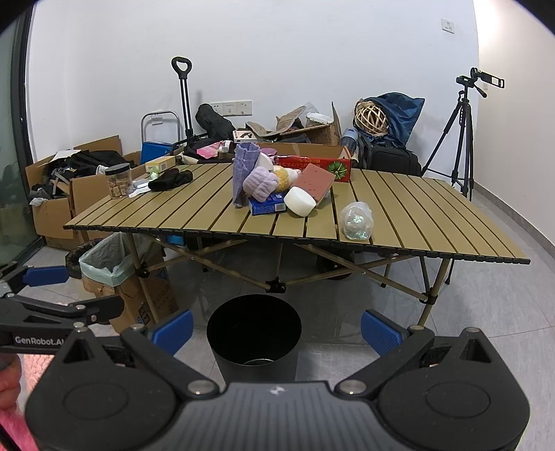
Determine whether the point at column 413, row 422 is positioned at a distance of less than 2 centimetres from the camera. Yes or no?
no
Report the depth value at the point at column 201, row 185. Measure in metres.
The camera is 0.726 metres from the point at column 201, row 185.
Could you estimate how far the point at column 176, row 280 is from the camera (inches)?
Its depth is about 45.0 inches.
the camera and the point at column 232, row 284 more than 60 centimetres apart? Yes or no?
yes
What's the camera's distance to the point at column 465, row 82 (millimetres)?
It's 807 millimetres away.
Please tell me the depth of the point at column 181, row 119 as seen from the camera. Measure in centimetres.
Estimated at 139.3 centimetres.
